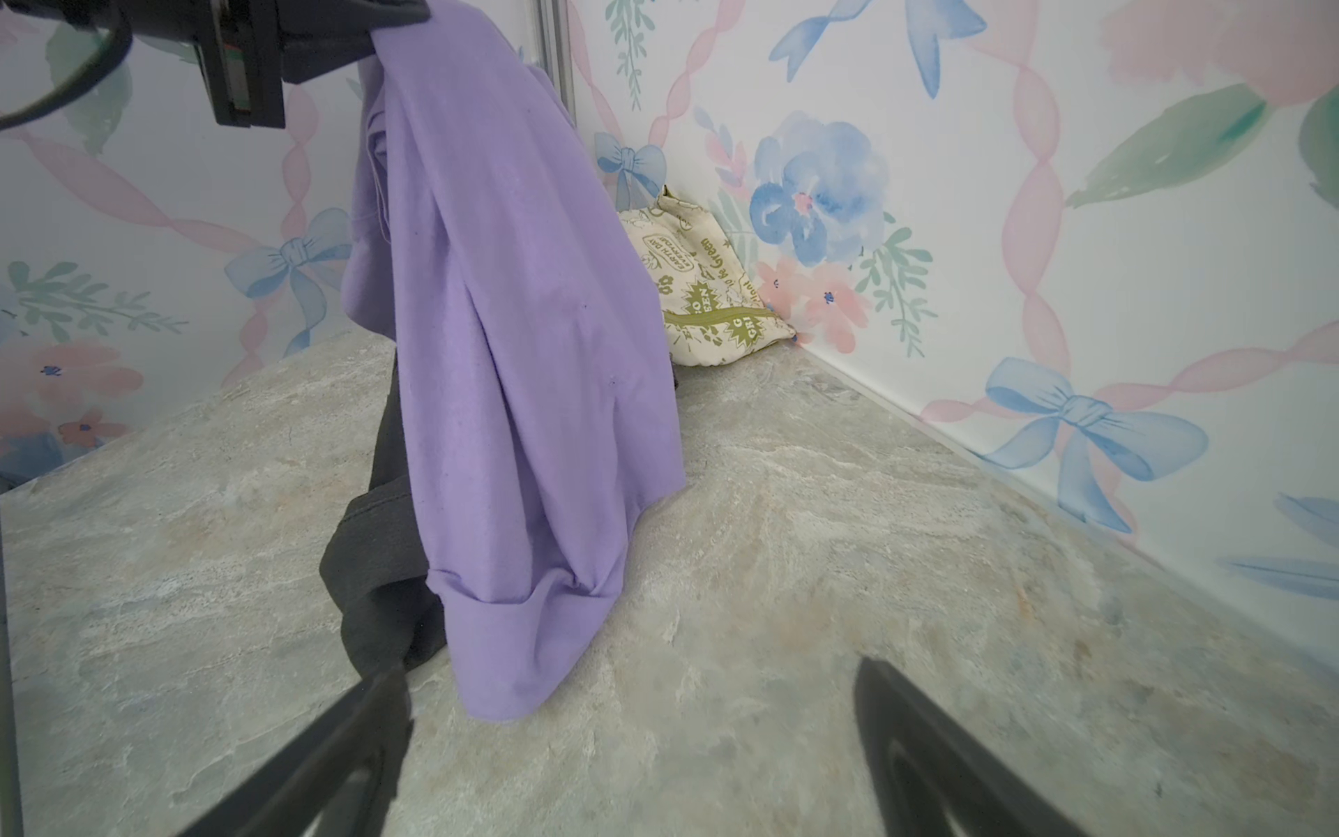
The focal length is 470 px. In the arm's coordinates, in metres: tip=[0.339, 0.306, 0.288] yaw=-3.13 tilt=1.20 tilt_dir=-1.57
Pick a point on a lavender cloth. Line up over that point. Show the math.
Lavender cloth: pixel (513, 303)
Going straight down, the gripper lands at: (625, 807)
Offset right in the image ≈ -0.064 m
Offset up in the image ≈ 0.191 m
Image right, in the arm's axes = (cos(yaw), sin(yaw)) = (cos(-3.13), sin(-3.13)) = (-1.000, -0.012)
Image up, in the arm's axes = (-sin(yaw), cos(yaw)) = (0.012, -1.000)
Move = offset right * image right + offset up * image up = -0.064 * (-1.000, -0.012) + 0.191 * (0.012, -1.000) = (0.066, -0.190) m
Target = tip + move = (0.339, 0.306) + (0.066, -0.190) = (0.405, 0.116) m
Distance to move = sqrt(0.066^2 + (-0.190)^2) = 0.201 m
Lined up before moving (within 0.02 m)? 0.201 >= 0.02, so no
